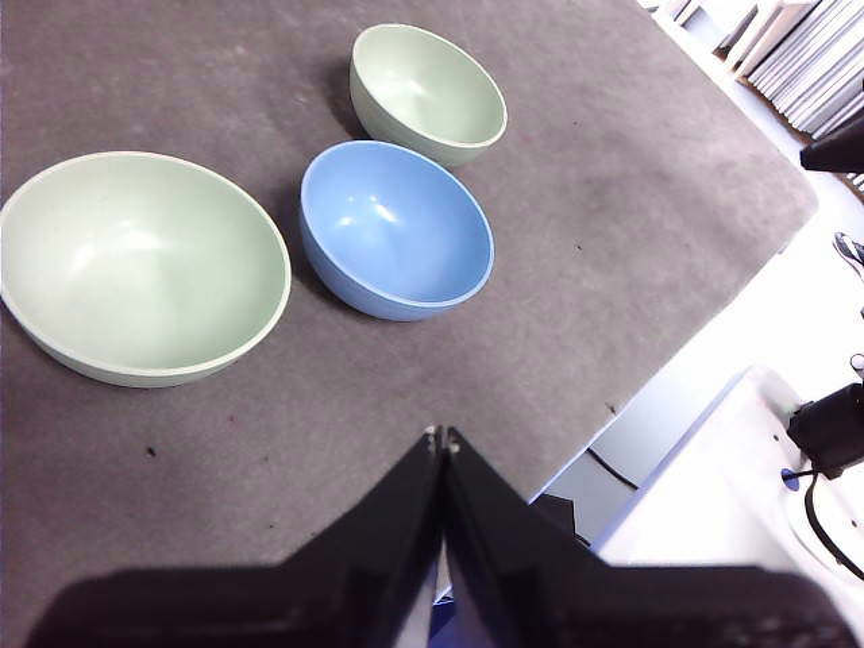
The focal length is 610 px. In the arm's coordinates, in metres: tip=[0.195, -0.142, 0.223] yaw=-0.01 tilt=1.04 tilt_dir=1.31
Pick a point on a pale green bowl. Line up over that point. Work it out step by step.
Pale green bowl: at (149, 270)
Where the gripper would land: (265, 629)
Error right in the image ≈ -0.100 m
Error up in the image ≈ 0.183 m
Image right, in the arm's axes = (cos(yaw), sin(yaw)) = (cos(-0.01), sin(-0.01)) = (1.000, -0.010)
Image up, in the arm's axes = (-sin(yaw), cos(yaw)) = (0.010, 1.000)
Move = error right × image right + error up × image up = -0.100 × (1.000, -0.010) + 0.183 × (0.010, 1.000) = (-0.098, 0.184) m
Target = tip + move = (0.195, -0.142) + (-0.098, 0.184) = (0.097, 0.042) m
Length of the move = √((-0.098)² + 0.184²) = 0.208 m
Lined up before the move (within 0.02 m)? 0.208 ≥ 0.02, so no
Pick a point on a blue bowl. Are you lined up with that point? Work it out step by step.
Blue bowl: at (397, 236)
Where the gripper would land: (265, 629)
Error right in the image ≈ 0.051 m
Error up in the image ≈ 0.269 m
Image right, in the arm's axes = (cos(yaw), sin(yaw)) = (cos(-0.01), sin(-0.01)) = (1.000, -0.010)
Image up, in the arm's axes = (-sin(yaw), cos(yaw)) = (0.010, 1.000)
Move = error right × image right + error up × image up = 0.051 × (1.000, -0.010) + 0.269 × (0.010, 1.000) = (0.054, 0.268) m
Target = tip + move = (0.195, -0.142) + (0.054, 0.268) = (0.249, 0.126) m
Length of the move = √(0.054² + 0.268²) = 0.273 m
Lined up (within 0.02 m)? 0.273 ≥ 0.02, so no
